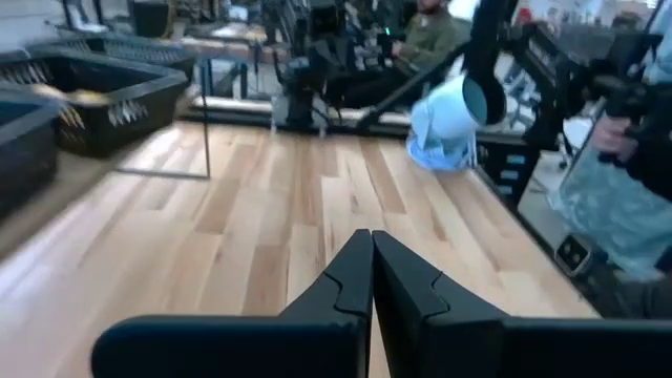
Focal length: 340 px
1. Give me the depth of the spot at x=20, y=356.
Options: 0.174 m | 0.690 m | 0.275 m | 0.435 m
0.275 m
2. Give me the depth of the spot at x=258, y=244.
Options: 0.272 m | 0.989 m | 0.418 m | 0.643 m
0.418 m
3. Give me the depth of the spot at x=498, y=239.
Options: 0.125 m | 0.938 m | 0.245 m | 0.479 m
0.479 m
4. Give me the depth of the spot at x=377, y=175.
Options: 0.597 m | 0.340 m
0.597 m
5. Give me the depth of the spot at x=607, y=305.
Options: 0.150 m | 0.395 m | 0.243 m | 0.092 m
0.395 m
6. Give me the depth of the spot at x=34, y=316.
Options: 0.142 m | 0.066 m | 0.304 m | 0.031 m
0.304 m
